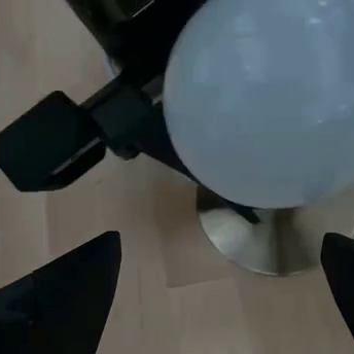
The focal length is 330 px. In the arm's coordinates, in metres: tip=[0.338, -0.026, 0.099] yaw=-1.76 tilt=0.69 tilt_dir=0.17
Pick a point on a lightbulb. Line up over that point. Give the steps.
Lightbulb: at (280, 103)
Where the gripper would land: (252, 262)
Gap right in the picture ≈ 0.022 m
Gap up in the picture ≈ 0.031 m
Picture right, in the arm's axes = (cos(yaw), sin(yaw)) = (cos(-1.76), sin(-1.76)) = (-0.188, -0.982)
Picture up, in the arm's axes = (-sin(yaw), cos(yaw)) = (0.982, -0.188)
Move = gap right × picture right + gap up × picture up = 0.022 × (-0.188, -0.982) + 0.031 × (0.982, -0.188) = (0.026, -0.027) m
Goal = tip + move = (0.338, -0.026) + (0.026, -0.027) = (0.364, -0.053) m
Length of the move = √(0.026² + (-0.027)²) = 0.037 m
Lined up to begin with (within 0.02 m)? 0.037 ≥ 0.02, so no
